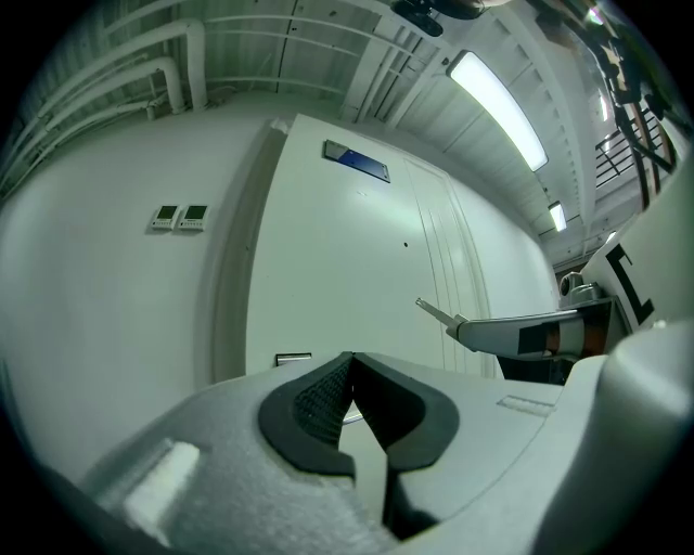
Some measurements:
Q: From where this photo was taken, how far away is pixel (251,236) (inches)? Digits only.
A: 15.4
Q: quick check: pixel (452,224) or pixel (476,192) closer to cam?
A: pixel (452,224)
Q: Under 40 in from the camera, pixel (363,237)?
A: Yes
